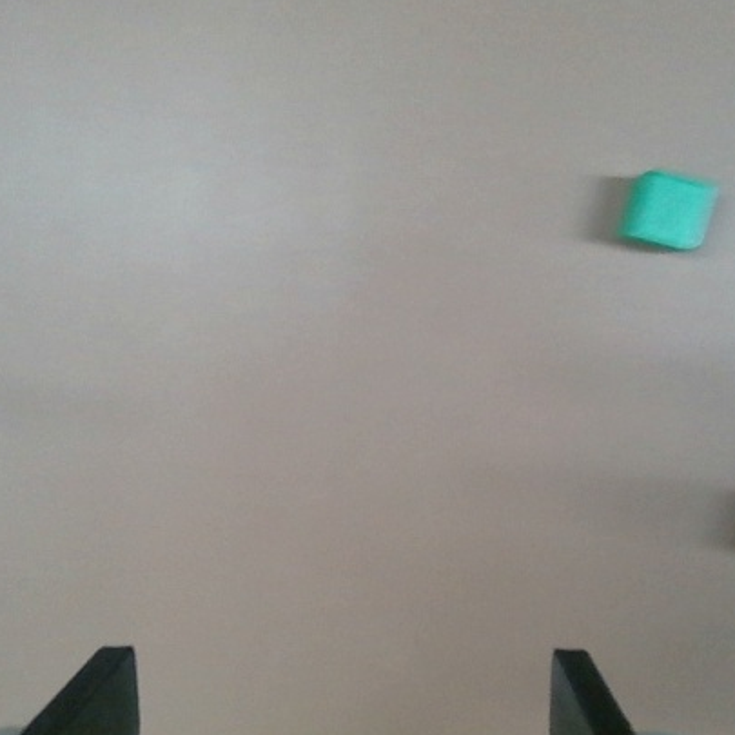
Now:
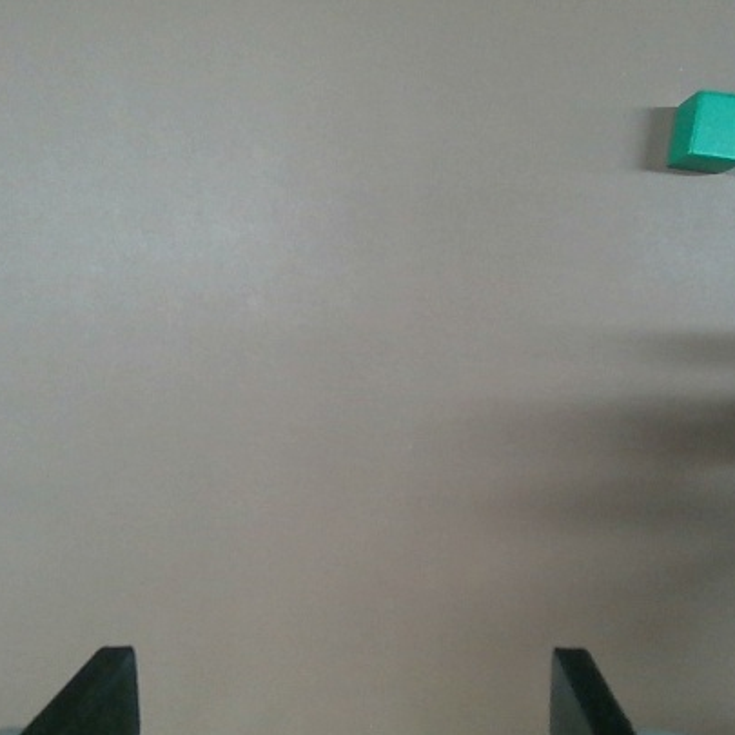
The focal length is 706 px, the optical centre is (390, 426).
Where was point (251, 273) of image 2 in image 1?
[175, 300]
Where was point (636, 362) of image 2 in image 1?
[562, 436]
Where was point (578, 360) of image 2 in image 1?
[502, 428]
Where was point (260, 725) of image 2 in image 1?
out of view
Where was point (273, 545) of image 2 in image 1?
[176, 575]
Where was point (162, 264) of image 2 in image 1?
[85, 280]
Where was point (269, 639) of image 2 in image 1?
[165, 667]
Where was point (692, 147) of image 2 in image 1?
[642, 226]
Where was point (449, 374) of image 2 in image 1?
[369, 427]
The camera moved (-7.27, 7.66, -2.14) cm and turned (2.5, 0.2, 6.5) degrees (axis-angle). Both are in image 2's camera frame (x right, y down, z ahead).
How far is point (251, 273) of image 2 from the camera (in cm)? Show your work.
In image 1: (175, 300)
Lens distortion: small
Corrected for the turn = (175, 300) rotated by (-2.5, -0.2, -6.5) degrees = (163, 356)
Parallax in x = 163 − 251 = -88 px
Pixels from centre = 163 − 390 = -227 px
Depth = (focal length × move right − pixels from centre × move ahead) / parallax = (706 × (-7.27) − (-227) × (-2.14)) / (-88) = (-5132.62 − 485.78) / (-88) = -5618.4 / (-88) = 63.8 cm
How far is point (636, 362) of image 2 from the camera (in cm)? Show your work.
In image 1: (562, 436)
Lens distortion: small
Corrected for the turn = (562, 436) rotated by (-2.5, -0.2, -6.5) degrees = (561, 447)
Parallax in y = 447 − 362 = 85 px
Pixels from centre = 447 − 426 = 21 px
Depth = (focal length × move down − pixels from centre × move ahead) / parallax = (706 × 7.66 − 21 × (-2.14)) / 85 = (5407.96 − (-44.94)) / 85 = 5452.9 / 85 = 64.2 cm
